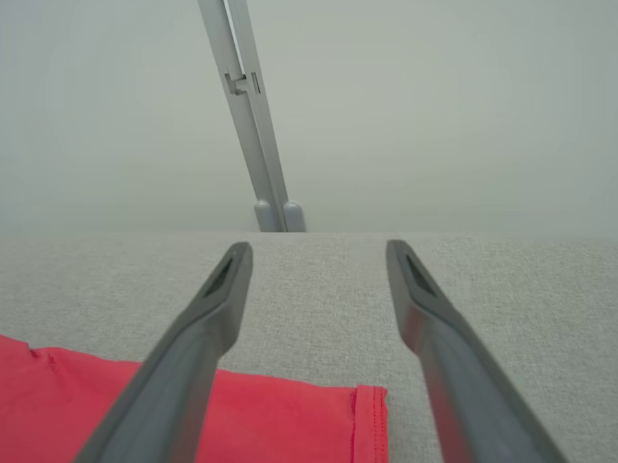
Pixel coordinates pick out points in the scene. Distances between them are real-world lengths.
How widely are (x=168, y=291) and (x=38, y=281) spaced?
19.4 cm

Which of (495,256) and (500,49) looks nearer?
(495,256)

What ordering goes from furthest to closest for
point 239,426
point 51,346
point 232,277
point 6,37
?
1. point 6,37
2. point 51,346
3. point 239,426
4. point 232,277

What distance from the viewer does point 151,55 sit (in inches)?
23.31

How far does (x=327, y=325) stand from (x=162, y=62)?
56.4cm

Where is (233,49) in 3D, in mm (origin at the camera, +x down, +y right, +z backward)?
(-309, -127, -559)

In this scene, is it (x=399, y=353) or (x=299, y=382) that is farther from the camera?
(x=399, y=353)

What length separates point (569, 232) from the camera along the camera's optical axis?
0.623 m

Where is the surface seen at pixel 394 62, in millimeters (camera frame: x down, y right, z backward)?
(-262, 133, -517)

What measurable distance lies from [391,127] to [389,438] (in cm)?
48.5

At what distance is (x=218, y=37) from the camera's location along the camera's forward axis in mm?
552

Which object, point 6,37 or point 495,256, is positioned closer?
point 495,256

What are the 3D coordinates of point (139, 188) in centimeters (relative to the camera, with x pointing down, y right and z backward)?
(-10.1, -40.4, -79.4)

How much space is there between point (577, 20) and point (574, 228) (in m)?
0.355

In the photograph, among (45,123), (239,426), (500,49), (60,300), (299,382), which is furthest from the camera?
(45,123)

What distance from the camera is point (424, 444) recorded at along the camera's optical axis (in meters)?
0.216

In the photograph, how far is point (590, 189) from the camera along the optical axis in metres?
0.572

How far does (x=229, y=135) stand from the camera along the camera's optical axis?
0.661 metres

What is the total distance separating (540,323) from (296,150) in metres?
0.483

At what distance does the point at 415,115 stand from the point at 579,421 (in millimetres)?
467

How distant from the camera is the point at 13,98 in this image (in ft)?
2.315

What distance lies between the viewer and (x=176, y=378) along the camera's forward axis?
0.214 ft

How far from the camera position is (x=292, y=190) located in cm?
70.2
